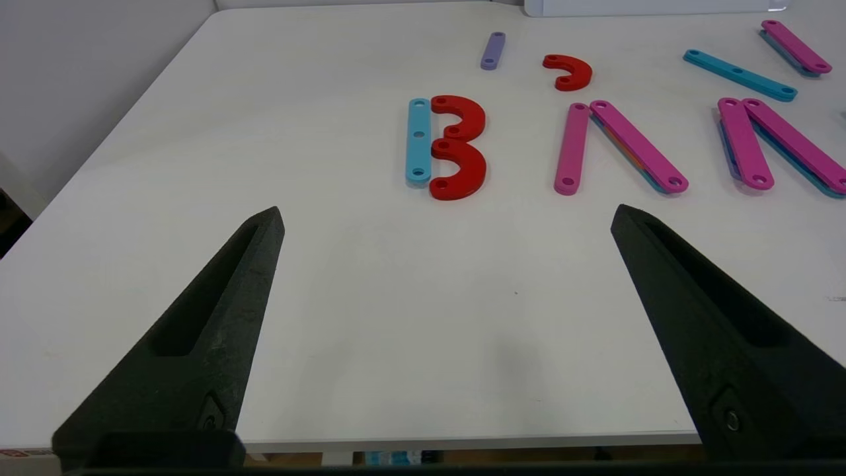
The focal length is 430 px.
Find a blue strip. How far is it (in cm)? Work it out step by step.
Pixel: (780, 91)
Edges: (685, 54), (794, 97)
Span in the image = √((794 − 685)² + (97 − 54)²) = 117 px
Real span ≈ 11.2 cm
Depth = focal length × real span ÷ span in the image = 430 × 11.2 ÷ 117 = 41.2 cm
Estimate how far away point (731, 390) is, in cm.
7.5
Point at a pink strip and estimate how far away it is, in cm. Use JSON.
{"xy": [668, 177], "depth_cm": 31.8}
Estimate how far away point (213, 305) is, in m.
0.08
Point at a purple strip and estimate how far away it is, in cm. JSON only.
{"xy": [492, 55], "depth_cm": 47.5}
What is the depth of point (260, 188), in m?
0.34
